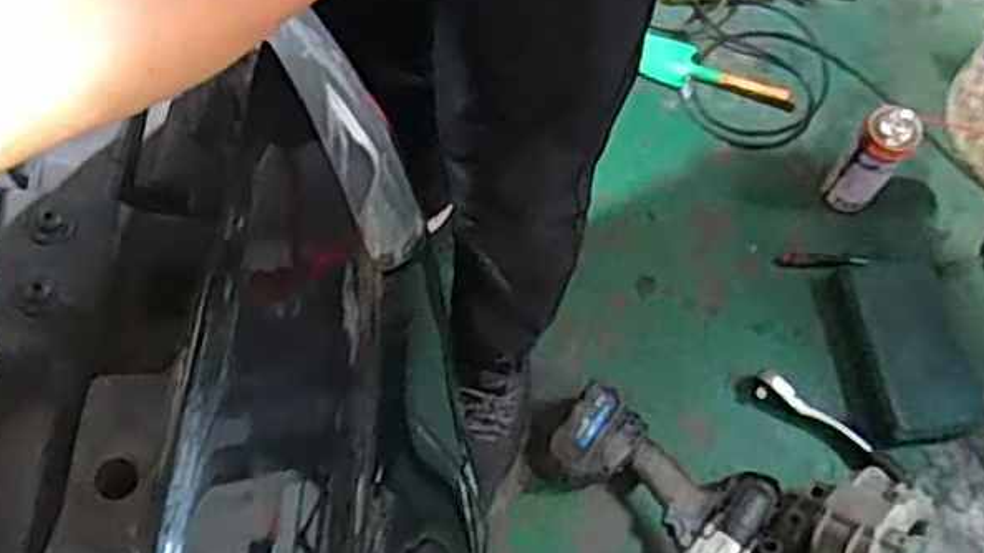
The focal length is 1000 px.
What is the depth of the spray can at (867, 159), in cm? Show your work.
Endpoints: (911, 109), (828, 208)
True size ≈ 16.0 cm
Size in pixels = √((911 − 828)² + (208 − 109)²) = 129 px
Distance from the camera = focal length × true size / size in pixels = 1000 × 16.0 / 129 = 124.0 cm
